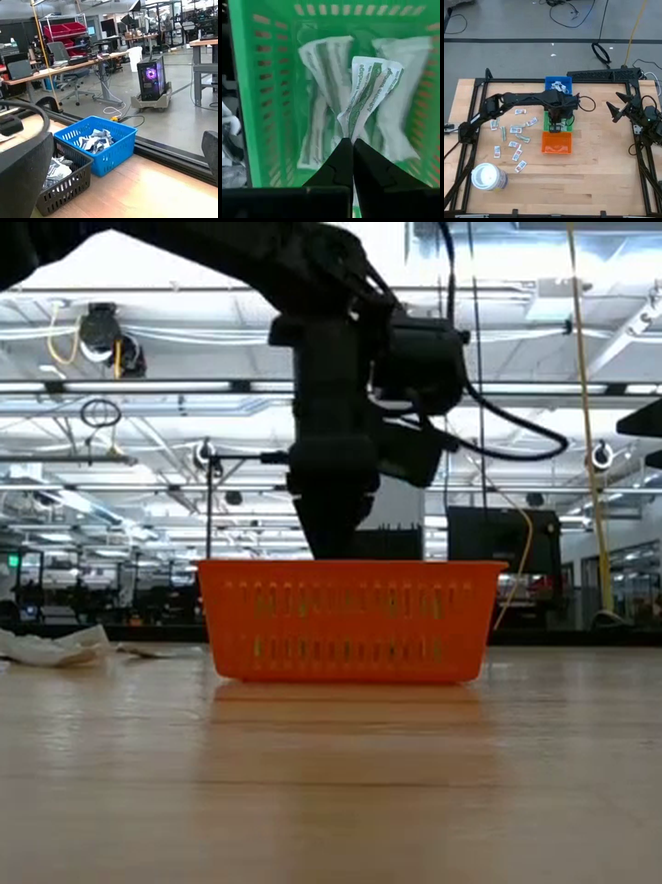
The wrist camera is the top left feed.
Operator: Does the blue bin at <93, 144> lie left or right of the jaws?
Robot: left
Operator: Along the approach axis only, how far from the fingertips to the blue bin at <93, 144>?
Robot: approx. 28.0 centimetres
